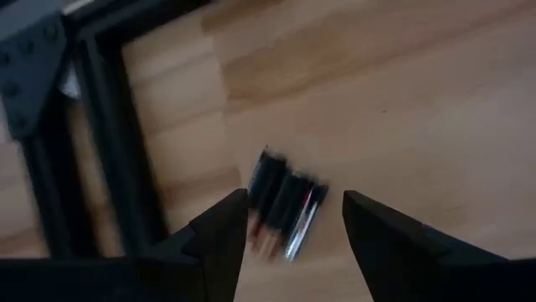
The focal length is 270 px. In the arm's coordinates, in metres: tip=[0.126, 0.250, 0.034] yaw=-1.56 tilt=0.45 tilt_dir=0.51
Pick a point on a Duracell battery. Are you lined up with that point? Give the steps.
Duracell battery: pixel (296, 184)
Spot straight below the gripper: (304, 192)
Gap right in the image ≈ -0.004 m
Gap up in the image ≈ 0.004 m
Image right, in the arm's axes = (cos(yaw), sin(yaw)) = (cos(-1.56), sin(-1.56)) = (0.011, -1.000)
Image up, in the arm's axes = (-sin(yaw), cos(yaw)) = (1.000, 0.011)
Move = gap right · image right + gap up · image up = -0.004 · (0.011, -1.000) + 0.004 · (1.000, 0.011) = (0.004, 0.004) m
Target = tip + move = (0.126, 0.250) + (0.004, 0.004) = (0.130, 0.254) m
Distance to move = √(0.004² + 0.004²) = 0.006 m
Lined up (within 0.02 m)? 0.006 < 0.02, so yes
